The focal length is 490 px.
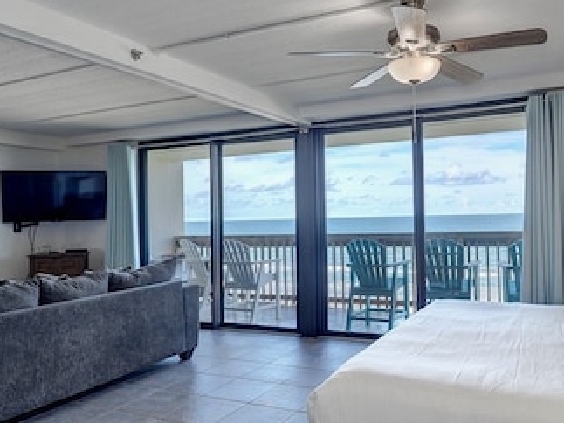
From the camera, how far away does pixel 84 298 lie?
3.74 meters

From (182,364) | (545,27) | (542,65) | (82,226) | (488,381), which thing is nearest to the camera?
(488,381)

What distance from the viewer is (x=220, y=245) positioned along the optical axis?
5.92 meters

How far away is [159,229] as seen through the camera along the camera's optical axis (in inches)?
264

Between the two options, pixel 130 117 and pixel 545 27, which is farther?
pixel 130 117

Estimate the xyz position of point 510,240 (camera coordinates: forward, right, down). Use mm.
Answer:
(4768, 2391, 301)

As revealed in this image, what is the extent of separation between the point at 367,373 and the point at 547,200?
8.57 ft

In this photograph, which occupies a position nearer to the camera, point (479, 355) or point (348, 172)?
point (479, 355)

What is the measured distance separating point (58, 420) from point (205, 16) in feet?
8.87

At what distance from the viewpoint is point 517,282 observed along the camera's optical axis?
4.44 m

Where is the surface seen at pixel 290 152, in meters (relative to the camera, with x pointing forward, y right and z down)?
(5.43, 0.13, -0.64)

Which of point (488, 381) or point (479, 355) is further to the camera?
point (479, 355)

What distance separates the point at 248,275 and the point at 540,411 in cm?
444

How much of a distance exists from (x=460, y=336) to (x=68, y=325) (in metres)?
2.61

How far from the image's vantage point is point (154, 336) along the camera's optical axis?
4.20 meters

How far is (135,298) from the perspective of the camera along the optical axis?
4049 millimetres

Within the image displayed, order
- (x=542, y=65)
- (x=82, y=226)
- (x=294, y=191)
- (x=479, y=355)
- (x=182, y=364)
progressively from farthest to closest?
(x=82, y=226), (x=294, y=191), (x=182, y=364), (x=542, y=65), (x=479, y=355)

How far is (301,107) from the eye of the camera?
5.03m

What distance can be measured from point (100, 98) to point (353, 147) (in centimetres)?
244

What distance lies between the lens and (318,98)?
186 inches

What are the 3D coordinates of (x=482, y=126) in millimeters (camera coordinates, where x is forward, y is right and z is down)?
(4642, 2025, -848)

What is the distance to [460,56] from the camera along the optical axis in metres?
3.46

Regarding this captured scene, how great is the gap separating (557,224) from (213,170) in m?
3.74
